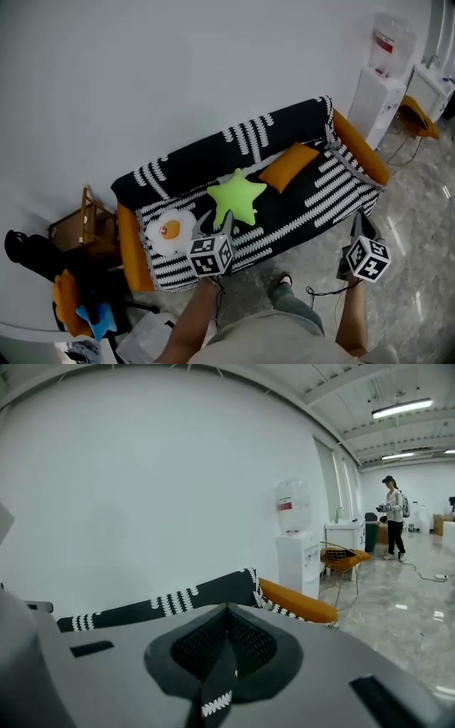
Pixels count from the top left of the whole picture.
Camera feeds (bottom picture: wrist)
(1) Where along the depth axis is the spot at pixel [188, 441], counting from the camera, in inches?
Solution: The depth is 29.0 in.
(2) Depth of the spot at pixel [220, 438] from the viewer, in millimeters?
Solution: Around 835 mm.
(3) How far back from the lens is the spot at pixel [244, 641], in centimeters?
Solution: Approximately 8.3 cm.
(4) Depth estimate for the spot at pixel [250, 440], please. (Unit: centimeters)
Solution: I'd say 96.3 cm.
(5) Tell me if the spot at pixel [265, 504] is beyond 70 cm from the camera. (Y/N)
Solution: Y.
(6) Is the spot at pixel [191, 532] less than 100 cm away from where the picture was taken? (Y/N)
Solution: Y.
